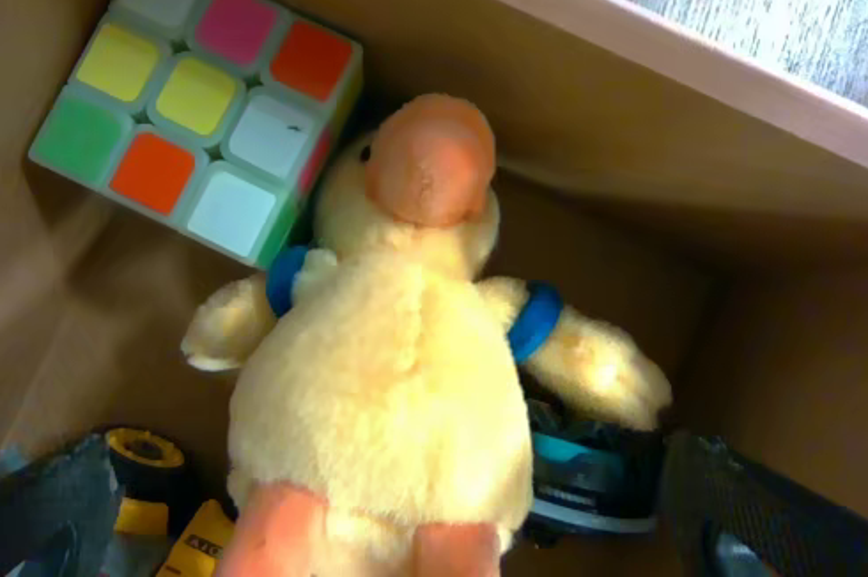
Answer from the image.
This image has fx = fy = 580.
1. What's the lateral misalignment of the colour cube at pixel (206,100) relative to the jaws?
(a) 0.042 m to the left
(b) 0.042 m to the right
a
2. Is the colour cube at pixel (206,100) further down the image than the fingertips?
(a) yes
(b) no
b
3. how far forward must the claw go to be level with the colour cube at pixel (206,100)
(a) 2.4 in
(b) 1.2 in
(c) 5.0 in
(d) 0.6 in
a
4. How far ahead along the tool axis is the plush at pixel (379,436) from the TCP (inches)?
0.2 in
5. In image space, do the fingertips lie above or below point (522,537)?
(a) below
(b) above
b
